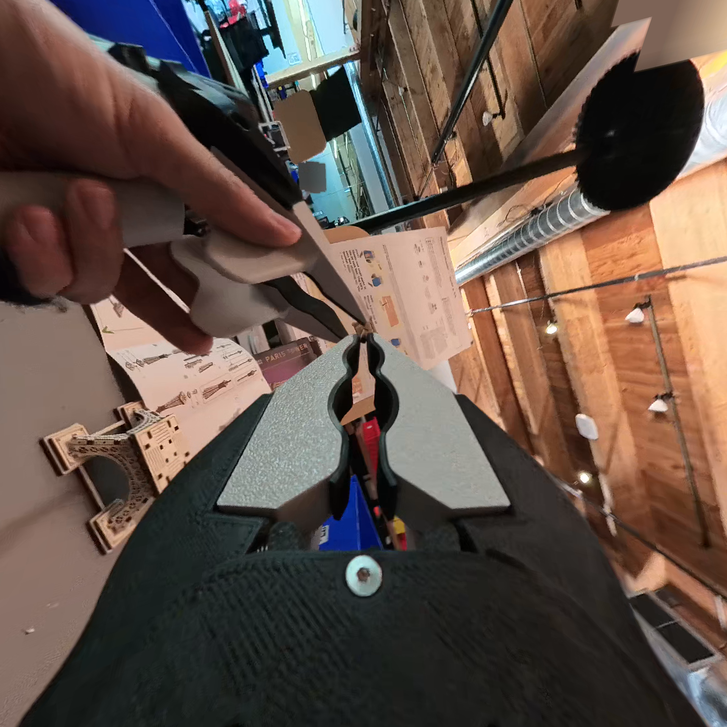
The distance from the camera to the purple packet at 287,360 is 456 millimetres.
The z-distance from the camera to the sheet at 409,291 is 637 millimetres.
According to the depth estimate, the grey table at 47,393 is 196 millimetres from the camera.
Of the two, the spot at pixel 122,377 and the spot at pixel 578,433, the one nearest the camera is the spot at pixel 122,377.
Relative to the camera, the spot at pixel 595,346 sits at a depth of 3246 millimetres.
